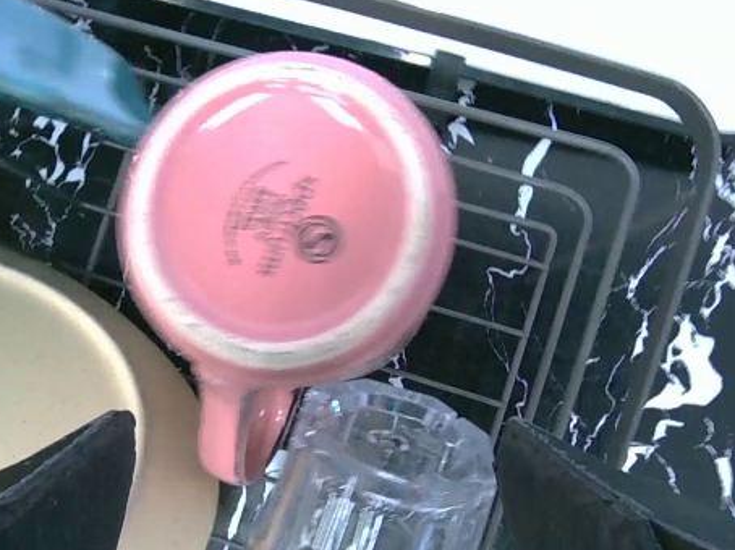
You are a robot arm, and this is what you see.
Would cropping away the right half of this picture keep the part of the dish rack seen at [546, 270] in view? No.
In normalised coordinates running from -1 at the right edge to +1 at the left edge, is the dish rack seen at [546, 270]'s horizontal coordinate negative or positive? Negative.
